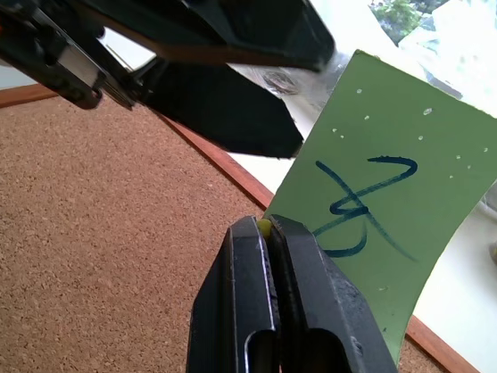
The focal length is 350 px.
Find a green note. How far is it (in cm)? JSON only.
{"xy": [398, 160], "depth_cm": 10.7}
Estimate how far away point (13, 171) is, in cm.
22.2
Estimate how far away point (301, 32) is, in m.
0.087
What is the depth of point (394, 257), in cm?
10.8
